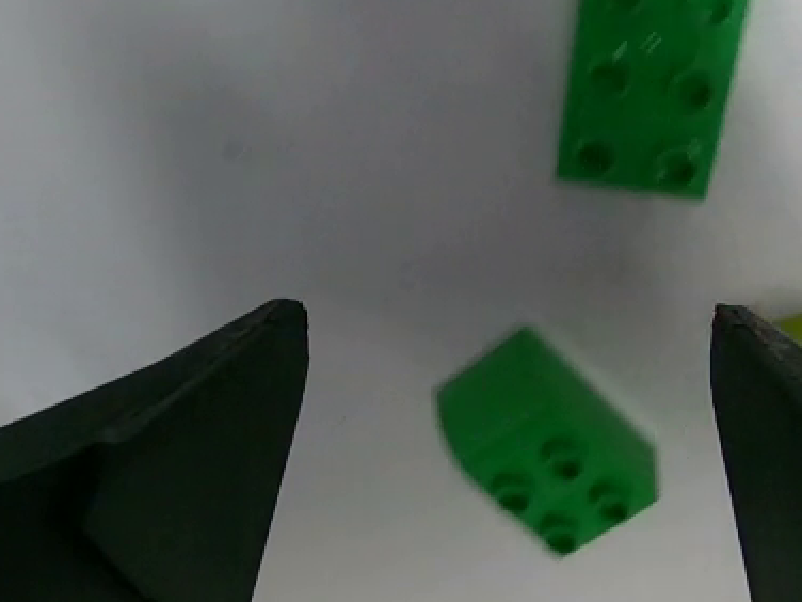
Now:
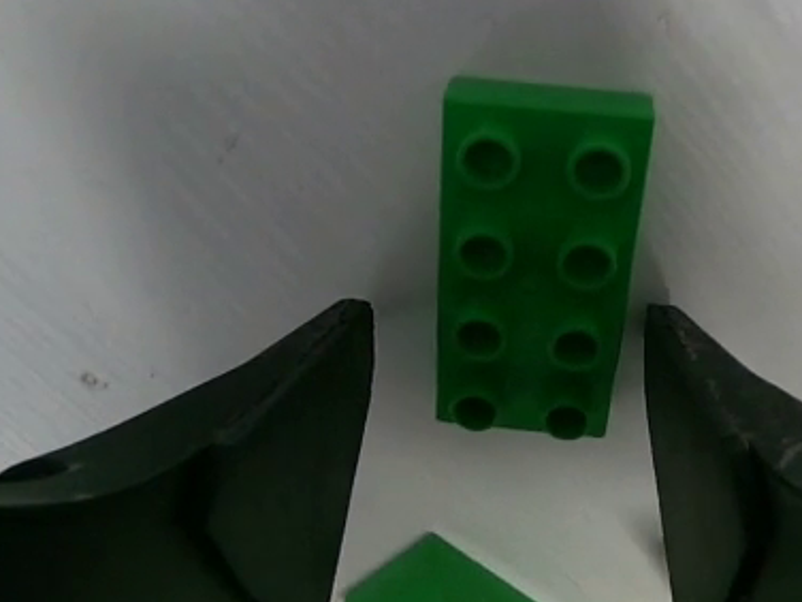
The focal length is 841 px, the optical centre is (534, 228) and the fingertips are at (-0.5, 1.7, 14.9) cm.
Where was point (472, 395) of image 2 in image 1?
[593, 141]
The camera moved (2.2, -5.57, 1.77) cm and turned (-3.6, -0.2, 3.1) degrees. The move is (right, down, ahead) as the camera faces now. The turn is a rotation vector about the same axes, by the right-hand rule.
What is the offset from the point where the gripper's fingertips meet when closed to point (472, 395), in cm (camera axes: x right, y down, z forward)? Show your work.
Same point in image 1: (593, 141)
Lens distortion: small
Corrected for the turn = (593, 141) rotated by (3.6, 0.2, -3.1) degrees = (590, 84)
Shift in y = 84 - 395 = -311 px
Pixels from centre = 84 - 228 = -144 px
Depth = (focal length * move down - pixels from centre * move ahead) / shift = (841 * (-5.57) - (-144) * 1.77) / (-311) = (-4684.37 - (-254.88)) / (-311) = -4429.49 / (-311) = 14.2 cm
Right of the camera = (x - centre x) * depth / focal length = (472 - 534) * 14.2 / 841 = -1.0 cm
Down from the camera = (y - centre y) * depth / focal length = (395 - 228) * 14.2 / 841 = 2.8 cm
From the fingertips = (right, down, depth) - fingertips = (-1.0, 2.8, 14.2) - (-0.5, 1.7, 14.9) = (-0.5, 1.1, -0.7) cm
Would the fingertips close on that exact spot? yes
